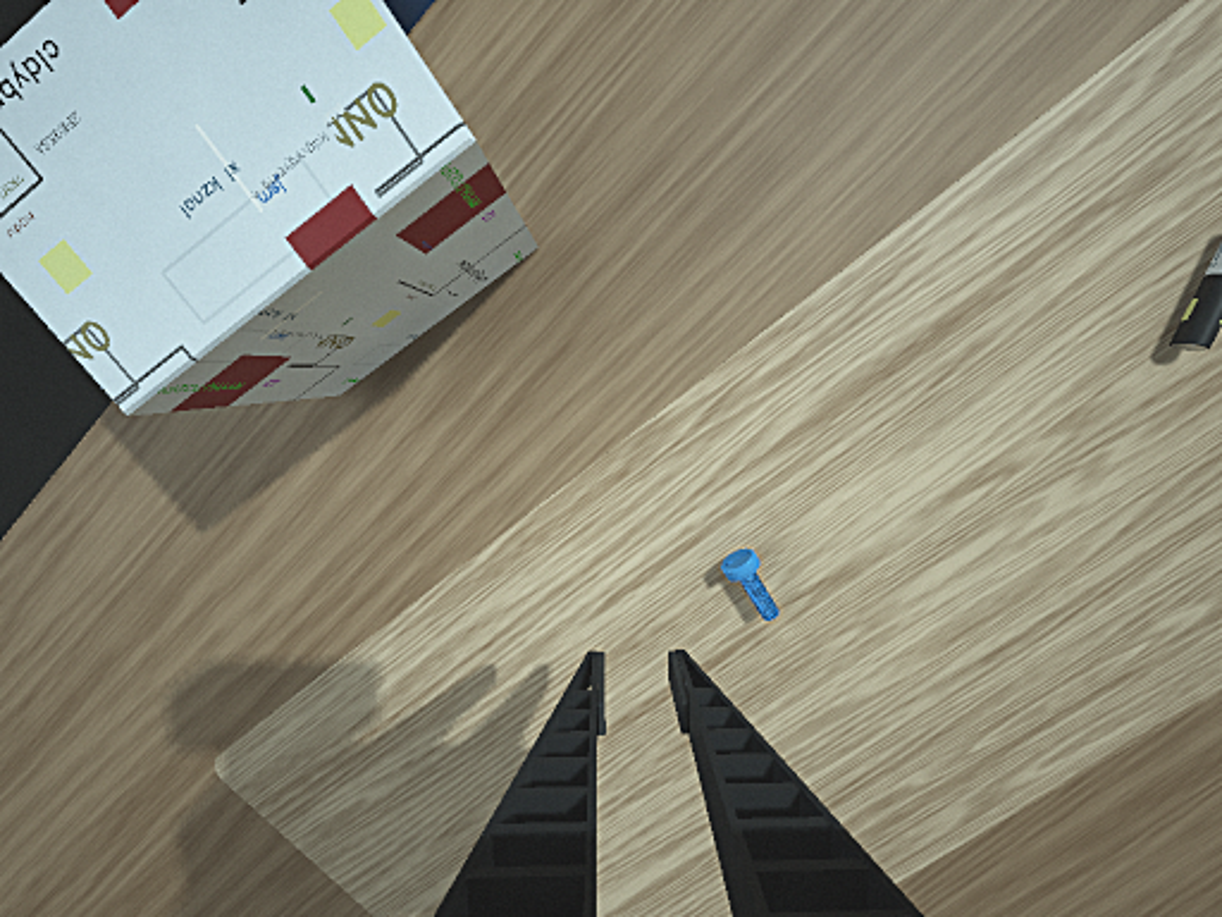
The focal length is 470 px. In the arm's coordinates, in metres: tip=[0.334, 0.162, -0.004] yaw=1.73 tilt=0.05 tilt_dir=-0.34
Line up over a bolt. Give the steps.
Bolt: pixel (745, 571)
Where the gripper would land: (627, 559)
Error right in the image ~ 0.047 m
Error up in the image ~ 0.002 m
Image right, in the arm's axes = (cos(yaw), sin(yaw)) = (cos(1.73), sin(1.73)) = (-0.159, 0.987)
Image up, in the arm's axes = (-sin(yaw), cos(yaw)) = (-0.987, -0.159)
Move = error right * image right + error up * image up = 0.047 * (-0.159, 0.987) + 0.002 * (-0.987, -0.159) = (-0.009, 0.046) m
Goal = tip + move = (0.334, 0.162) + (-0.009, 0.046) = (0.325, 0.208) m
Length of the move = sqrt((-0.009)**2 + 0.046**2) = 0.047 m
Lined up to begin with (within 0.02 m)? 0.047 >= 0.02, so no
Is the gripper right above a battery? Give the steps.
Battery: pixel (1201, 311)
Where the gripper would land: (627, 559)
Error right in the image ~ 0.214 m
Error up in the image ~ 0.101 m
Image right, in the arm's axes = (cos(yaw), sin(yaw)) = (cos(1.73), sin(1.73)) = (-0.159, 0.987)
Image up, in the arm's axes = (-sin(yaw), cos(yaw)) = (-0.987, -0.159)
Move = error right * image right + error up * image up = 0.214 * (-0.159, 0.987) + 0.101 * (-0.987, -0.159) = (-0.134, 0.195) m
Goal = tip + move = (0.334, 0.162) + (-0.134, 0.195) = (0.200, 0.357) m
Length of the move = sqrt((-0.134)**2 + 0.195**2) = 0.237 m
Lined up (within 0.02 m)? 0.237 >= 0.02, so no
